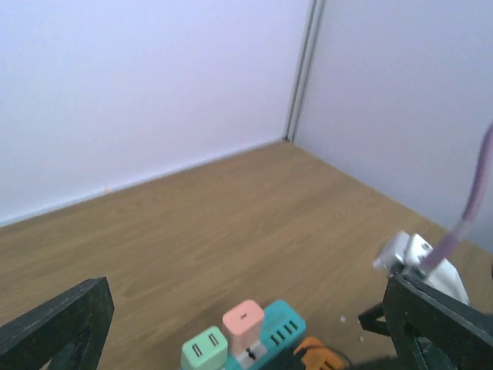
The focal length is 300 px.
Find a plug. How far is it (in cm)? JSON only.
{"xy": [204, 352], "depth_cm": 27.6}
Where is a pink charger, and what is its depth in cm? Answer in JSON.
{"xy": [242, 321], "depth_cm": 30.7}
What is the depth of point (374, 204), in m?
0.65
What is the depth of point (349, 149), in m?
0.77
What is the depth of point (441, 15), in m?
0.54
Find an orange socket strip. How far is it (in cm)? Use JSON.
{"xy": [317, 358], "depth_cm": 32.6}
